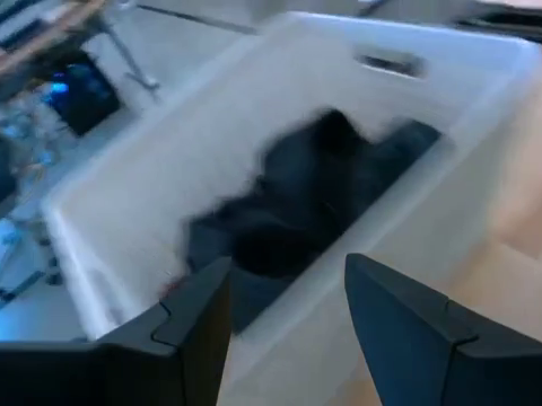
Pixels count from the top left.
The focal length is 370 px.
please estimate depth for the point at (463, 177)
27.6 cm
How far is the point at (218, 307) from me, looking through this camera?
8.1 cm
Let me know the depth of the point at (341, 64).
47.1 cm
depth from camera for the point at (508, 121)
28.8 cm
